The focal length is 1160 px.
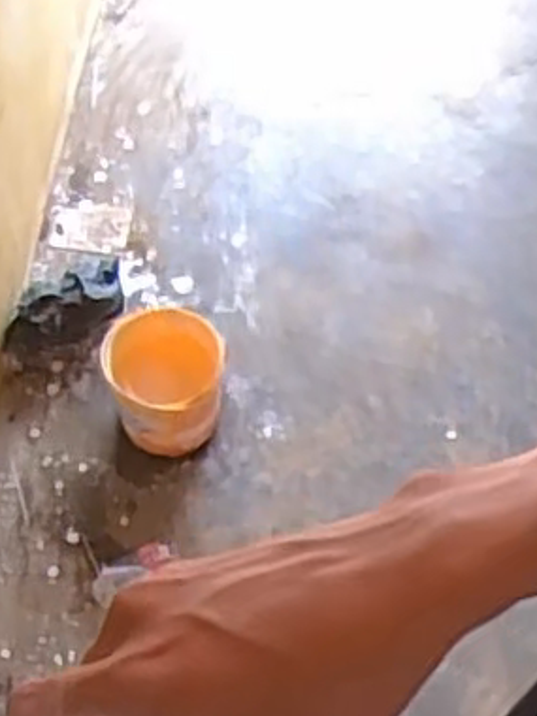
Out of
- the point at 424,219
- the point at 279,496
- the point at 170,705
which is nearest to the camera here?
the point at 170,705

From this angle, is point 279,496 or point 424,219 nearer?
point 279,496

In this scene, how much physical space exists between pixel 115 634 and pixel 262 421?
1.28 meters

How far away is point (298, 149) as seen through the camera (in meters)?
1.88

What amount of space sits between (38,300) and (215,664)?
4.248ft

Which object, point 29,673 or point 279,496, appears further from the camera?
point 279,496

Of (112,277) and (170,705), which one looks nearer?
(170,705)

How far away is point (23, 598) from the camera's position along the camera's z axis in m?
1.47

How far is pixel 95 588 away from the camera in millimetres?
1476

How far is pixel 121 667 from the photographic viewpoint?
331mm

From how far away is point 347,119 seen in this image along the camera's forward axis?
196.2cm

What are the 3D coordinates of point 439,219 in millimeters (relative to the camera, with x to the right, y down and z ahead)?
(261, -213, 1815)

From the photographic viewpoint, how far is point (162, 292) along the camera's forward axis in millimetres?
1709

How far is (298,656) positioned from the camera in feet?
1.08

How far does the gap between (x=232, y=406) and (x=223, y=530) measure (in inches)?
6.79

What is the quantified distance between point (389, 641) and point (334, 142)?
164.7 centimetres

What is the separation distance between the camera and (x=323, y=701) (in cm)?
33.1

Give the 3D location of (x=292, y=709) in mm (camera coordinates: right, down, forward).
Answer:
(7, 100, 330)

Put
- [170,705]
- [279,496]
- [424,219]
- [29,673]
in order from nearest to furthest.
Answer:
[170,705] → [29,673] → [279,496] → [424,219]

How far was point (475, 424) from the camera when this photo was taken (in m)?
1.72

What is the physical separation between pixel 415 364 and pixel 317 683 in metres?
1.39

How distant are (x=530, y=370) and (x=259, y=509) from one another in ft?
1.49

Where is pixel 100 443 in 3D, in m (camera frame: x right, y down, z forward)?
(-0.234, 0.119, 1.593)
